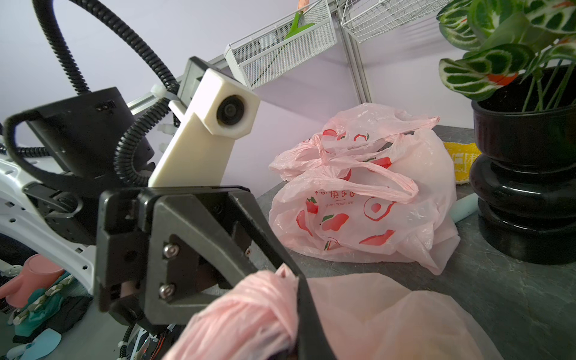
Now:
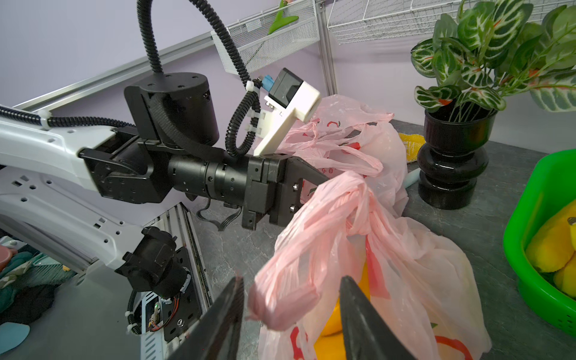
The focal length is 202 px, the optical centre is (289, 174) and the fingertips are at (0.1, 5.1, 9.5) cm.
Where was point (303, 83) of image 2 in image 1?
[206, 72]
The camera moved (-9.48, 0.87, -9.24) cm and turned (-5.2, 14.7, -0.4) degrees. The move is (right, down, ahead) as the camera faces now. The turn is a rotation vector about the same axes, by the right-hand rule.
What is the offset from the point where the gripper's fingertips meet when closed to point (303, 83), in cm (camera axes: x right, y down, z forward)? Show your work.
Same point in image 1: (206, 72)
Lens distortion: small
With the camera's turn undone = (206, 72) rotated by (5.2, -14.7, 0.4) degrees = (130, 27)
Parallax in x = 130 - 303 = -173 px
Pixels from centre = 130 - 289 = -159 px
Depth = (focal length * move right - pixels from centre * move ahead) / parallax = (202 * (-9.48) - (-159) * (-9.24)) / (-173) = (-1914.96 - 1469.16) / (-173) = -3384.12 / (-173) = 19.6 cm
Right of the camera ≈ 1.3 cm
Down from the camera ≈ -8.2 cm
Offset = (right, down, depth) - fingertips = (1.3, -8.2, 19.6) - (0.1, 5.1, 9.5) = (1.2, -13.3, 10.1) cm
Between the fingers? no
